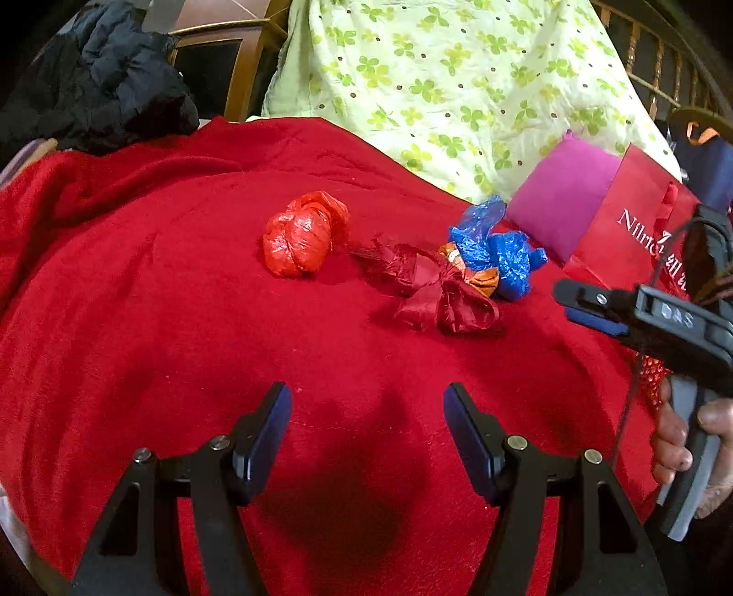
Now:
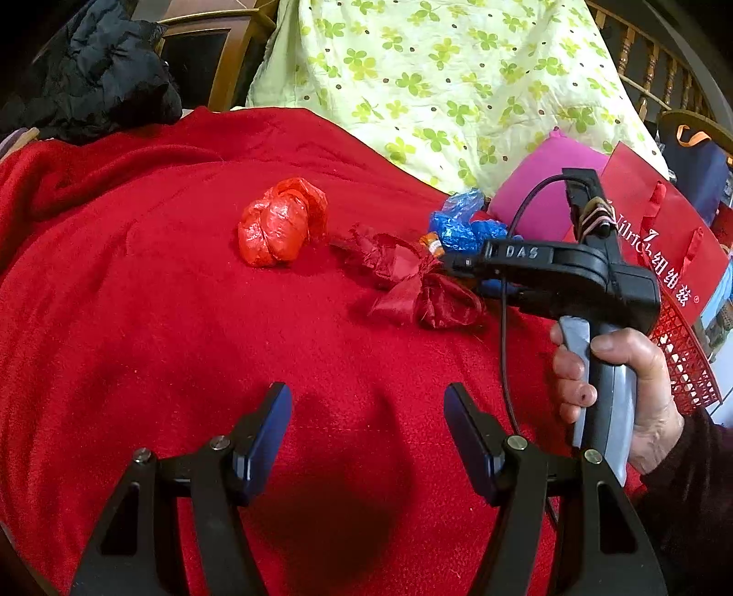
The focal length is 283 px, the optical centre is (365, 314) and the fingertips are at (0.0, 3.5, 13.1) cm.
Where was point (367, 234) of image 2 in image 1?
[389, 243]
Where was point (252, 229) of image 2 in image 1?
[277, 241]
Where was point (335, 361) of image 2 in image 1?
[358, 365]
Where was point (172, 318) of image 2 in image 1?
[201, 325]
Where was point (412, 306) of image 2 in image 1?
[435, 310]
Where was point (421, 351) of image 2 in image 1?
[441, 355]
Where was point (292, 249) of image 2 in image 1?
[316, 259]
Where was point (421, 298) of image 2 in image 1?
[442, 303]
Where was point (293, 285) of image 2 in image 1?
[318, 293]
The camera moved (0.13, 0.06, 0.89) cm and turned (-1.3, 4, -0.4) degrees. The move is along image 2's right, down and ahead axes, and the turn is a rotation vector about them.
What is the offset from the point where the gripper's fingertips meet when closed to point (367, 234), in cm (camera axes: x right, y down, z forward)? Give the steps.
Match in image 1: (389, 243)
Lens distortion: small
Without the rotation = (389, 243) rotated by (1.3, -4, 0.4) degrees = (370, 236)
Parallax in x = 370 − 367 = 3 px, too small to triangulate
Estimated depth ≈ 24.0 cm
Right of the camera ≈ 0.2 cm
Down from the camera ≈ -7.1 cm
Offset = (right, down, depth) − fingertips = (0.2, -7.1, 24.0) − (0.0, 3.5, 13.1) = (0.2, -10.6, 10.9) cm
Would the fingertips close on that exact spot? no
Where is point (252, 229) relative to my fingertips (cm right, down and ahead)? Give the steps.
Match in image 1: (277, 241)
Lens distortion: small
Without the rotation = (277, 241) rotated by (1.3, -4, 0.4) degrees = (255, 232)
Parallax in x = 255 − 252 = 3 px, too small to triangulate
Estimated depth ≈ 18.1 cm
Right of the camera ≈ -8.0 cm
Down from the camera ≈ -6.0 cm
Offset = (right, down, depth) − fingertips = (-8.0, -6.0, 18.1) − (0.0, 3.5, 13.1) = (-8.0, -9.5, 5.0) cm
Would the fingertips close on that exact spot? no
